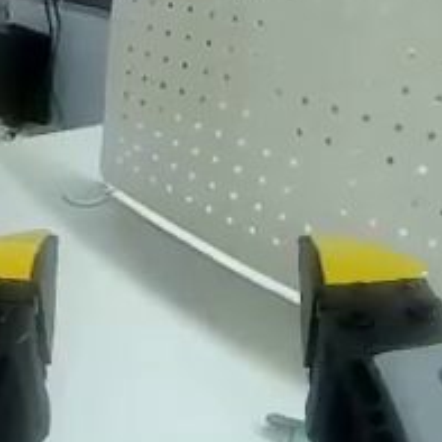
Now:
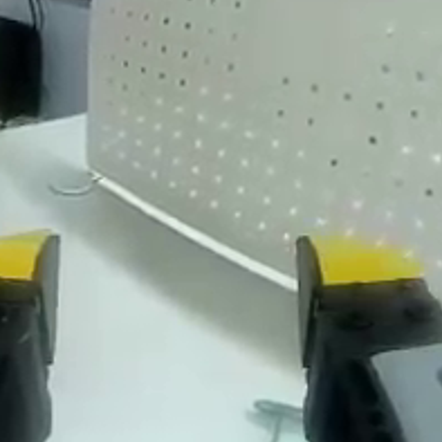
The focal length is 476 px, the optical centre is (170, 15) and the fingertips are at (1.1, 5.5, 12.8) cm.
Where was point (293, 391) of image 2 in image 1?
[301, 400]
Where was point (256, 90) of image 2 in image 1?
[275, 109]
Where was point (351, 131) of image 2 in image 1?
[368, 151]
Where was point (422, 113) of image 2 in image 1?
[439, 134]
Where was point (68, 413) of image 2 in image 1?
[71, 420]
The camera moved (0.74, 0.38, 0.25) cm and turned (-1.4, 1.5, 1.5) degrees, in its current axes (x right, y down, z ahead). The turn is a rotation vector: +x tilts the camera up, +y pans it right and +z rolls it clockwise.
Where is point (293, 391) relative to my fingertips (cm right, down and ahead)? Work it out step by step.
In image 1: (301, 400)
Lens distortion: too large to triangulate
Depth by eye ~ 23.2 cm
Right of the camera ~ 8.1 cm
Down from the camera ~ 24.7 cm
Offset = (right, down, depth) - fingertips = (8.1, 24.7, 23.2) - (1.1, 5.5, 12.8) = (7.0, 19.2, 10.4) cm
Between the fingers? no
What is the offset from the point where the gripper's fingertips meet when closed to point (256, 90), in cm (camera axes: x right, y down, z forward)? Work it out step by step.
In image 1: (275, 109)
Lens distortion: small
With the camera's turn undone = (275, 109) rotated by (1.4, -1.5, -1.5) degrees = (264, 94)
Disparity in x = 264 - 256 = 8 px, too small to triangulate
Depth by eye ~ 36.9 cm
Right of the camera ~ 6.8 cm
Down from the camera ~ 6.0 cm
Offset = (right, down, depth) - fingertips = (6.8, 6.0, 36.9) - (1.1, 5.5, 12.8) = (5.7, 0.5, 24.1) cm
Between the fingers? no
